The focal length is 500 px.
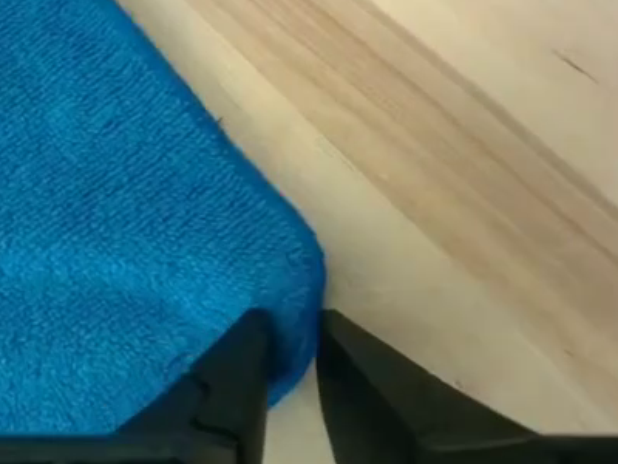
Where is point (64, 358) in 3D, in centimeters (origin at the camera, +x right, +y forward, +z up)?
(-5.6, 10.8, -2.9)

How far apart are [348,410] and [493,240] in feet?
0.16

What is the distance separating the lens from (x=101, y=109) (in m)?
0.11

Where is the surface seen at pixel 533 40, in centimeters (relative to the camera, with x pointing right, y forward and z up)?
(4.6, 11.0, 3.9)

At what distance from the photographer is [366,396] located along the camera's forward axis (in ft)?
0.24

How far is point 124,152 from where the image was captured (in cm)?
11.3

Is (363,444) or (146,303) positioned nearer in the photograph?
(363,444)

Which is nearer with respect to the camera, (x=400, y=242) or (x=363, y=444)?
(x=363, y=444)

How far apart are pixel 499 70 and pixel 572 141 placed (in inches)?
0.81

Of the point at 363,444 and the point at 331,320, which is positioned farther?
the point at 331,320

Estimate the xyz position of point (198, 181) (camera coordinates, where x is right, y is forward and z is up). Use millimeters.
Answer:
(-25, 112, 11)

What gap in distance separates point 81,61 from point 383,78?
0.228 ft

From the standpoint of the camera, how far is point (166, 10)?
0.367 ft

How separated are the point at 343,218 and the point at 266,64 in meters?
0.04

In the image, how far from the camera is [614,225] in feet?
0.35

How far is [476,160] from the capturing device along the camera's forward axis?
108 mm

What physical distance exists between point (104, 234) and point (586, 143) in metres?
0.10

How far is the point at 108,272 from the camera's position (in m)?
0.11

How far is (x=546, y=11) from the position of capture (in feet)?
0.36

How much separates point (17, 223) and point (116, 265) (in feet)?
0.09

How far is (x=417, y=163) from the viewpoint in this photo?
0.11 metres
